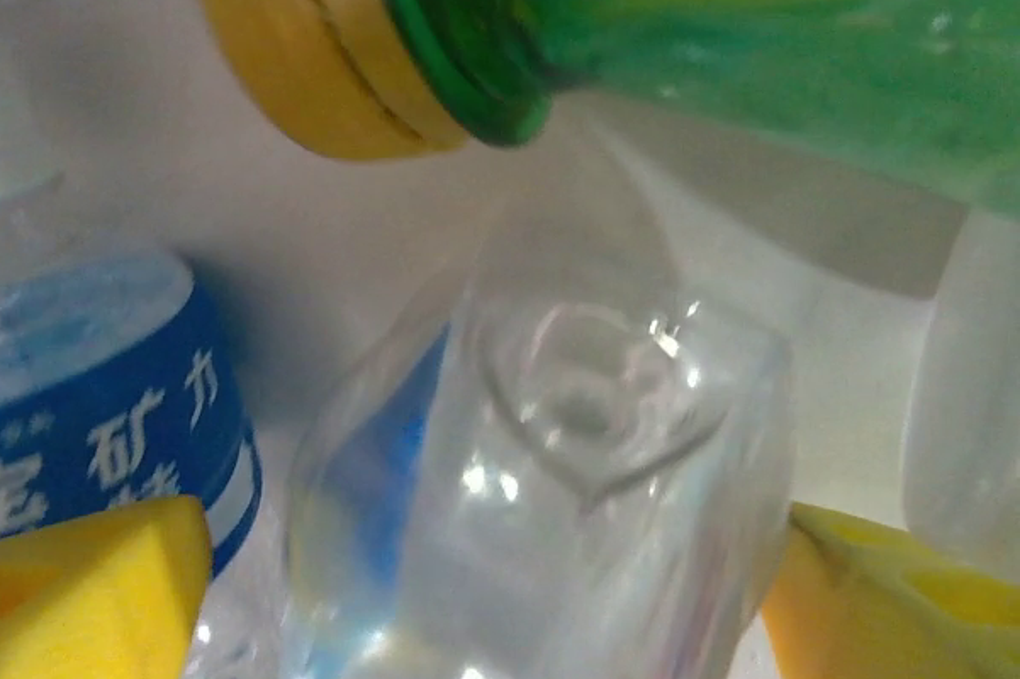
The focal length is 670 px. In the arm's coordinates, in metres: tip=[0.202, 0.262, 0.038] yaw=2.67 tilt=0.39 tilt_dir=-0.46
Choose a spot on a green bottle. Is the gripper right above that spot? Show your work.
Green bottle: at (840, 21)
Where the gripper would land: (494, 512)
Error right in the picture ~ 0.032 m
Error up in the picture ~ 0.067 m
Picture right, in the arm's axes = (cos(yaw), sin(yaw)) = (cos(2.67), sin(2.67)) = (-0.891, 0.454)
Picture up, in the arm's axes = (-sin(yaw), cos(yaw)) = (-0.454, -0.891)
Move = error right * picture right + error up * picture up = 0.032 * (-0.891, 0.454) + 0.067 * (-0.454, -0.891) = (-0.059, -0.045) m
Target = tip + move = (0.202, 0.262) + (-0.059, -0.045) = (0.143, 0.217) m
Distance to move = sqrt((-0.059)**2 + (-0.045)**2) = 0.074 m
Lined up (within 0.02 m)? 0.074 >= 0.02, so no
